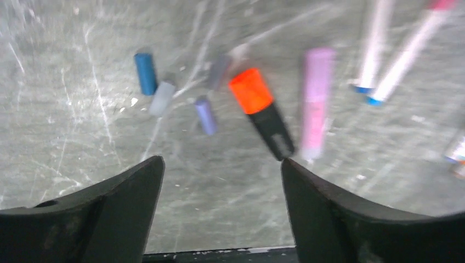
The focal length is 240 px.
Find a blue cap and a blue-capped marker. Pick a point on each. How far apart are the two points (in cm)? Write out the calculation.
Blue cap: at (202, 103), depth ≈ 20.5 cm
Blue-capped marker: at (142, 57), depth ≈ 17.3 cm
Difference across the image ≈ 5.0 cm
Depth difference = 20.5 − 17.3 = 3.2 cm
Distance = √(difference across the image² + depth difference²) = √(5.0² + 3.2²) = 5.9 cm
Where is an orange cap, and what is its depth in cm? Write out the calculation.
Pixel: (247, 86)
Edges: (240, 73), (261, 110)
Size in pixels = √((261 − 240)² + (110 − 73)²) = 43 px
Real size ≈ 3.6 cm
Depth = focal length × real size ÷ size in pixels = 240 × 3.6 ÷ 43 = 20.1 cm
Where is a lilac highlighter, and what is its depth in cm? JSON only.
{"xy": [320, 56], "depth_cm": 19.0}
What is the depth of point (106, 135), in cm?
20.8
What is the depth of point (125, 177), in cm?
10.4
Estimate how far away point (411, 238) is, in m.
0.046
